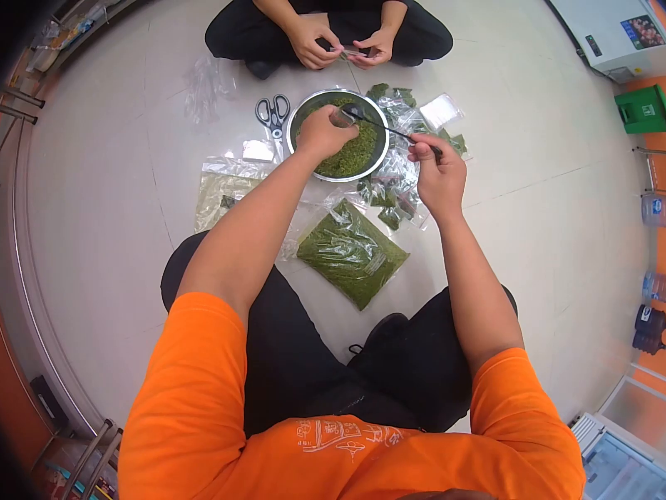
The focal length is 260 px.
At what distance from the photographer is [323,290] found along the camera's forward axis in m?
0.64

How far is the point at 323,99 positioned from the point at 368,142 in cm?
15.9

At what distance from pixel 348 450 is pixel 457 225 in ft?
1.06

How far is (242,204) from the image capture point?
30.1cm

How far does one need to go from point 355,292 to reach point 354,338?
14.3 cm

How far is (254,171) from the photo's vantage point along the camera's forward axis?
59.0 centimetres

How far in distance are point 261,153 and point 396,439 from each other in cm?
63.2

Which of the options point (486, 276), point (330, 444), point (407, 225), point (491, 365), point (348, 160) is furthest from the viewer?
point (407, 225)

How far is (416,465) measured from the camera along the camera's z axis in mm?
170

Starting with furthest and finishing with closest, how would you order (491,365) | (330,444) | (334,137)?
(334,137) > (491,365) > (330,444)

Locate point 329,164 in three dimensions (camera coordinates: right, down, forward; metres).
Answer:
(-0.010, -0.198, 0.575)

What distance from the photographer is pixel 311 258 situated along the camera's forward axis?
0.59 m

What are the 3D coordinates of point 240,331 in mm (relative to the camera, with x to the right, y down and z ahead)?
(-96, 81, 241)

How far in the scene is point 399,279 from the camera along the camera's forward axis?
2.162 ft

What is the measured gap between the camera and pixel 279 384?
344 mm

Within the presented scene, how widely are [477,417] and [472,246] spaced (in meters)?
0.24

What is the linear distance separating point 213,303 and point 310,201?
1.329 ft

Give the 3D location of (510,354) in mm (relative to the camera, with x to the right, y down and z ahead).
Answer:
(236, 141, 263)

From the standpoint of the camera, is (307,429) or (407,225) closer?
(307,429)

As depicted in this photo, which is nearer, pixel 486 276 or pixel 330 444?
pixel 330 444

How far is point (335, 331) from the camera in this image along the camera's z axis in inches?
25.48

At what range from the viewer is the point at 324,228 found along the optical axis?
0.60m

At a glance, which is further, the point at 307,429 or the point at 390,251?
the point at 390,251
